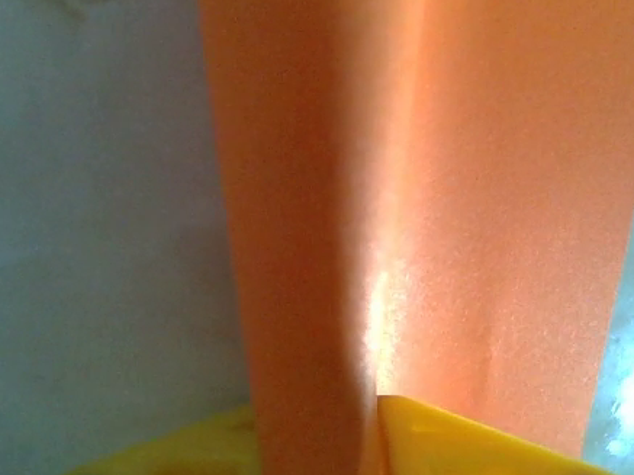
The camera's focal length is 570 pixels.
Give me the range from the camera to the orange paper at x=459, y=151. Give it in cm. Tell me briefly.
Maybe 8.1 cm.

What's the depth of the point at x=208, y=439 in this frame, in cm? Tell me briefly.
About 7.6 cm.

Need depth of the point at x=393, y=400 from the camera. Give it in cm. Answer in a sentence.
It's about 8.8 cm away.

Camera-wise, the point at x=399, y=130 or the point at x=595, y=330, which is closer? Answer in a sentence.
I'd say the point at x=399, y=130.

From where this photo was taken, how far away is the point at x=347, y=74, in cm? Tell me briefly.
6.7 cm or so.

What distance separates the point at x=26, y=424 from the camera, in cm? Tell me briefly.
Close to 7.8 cm.

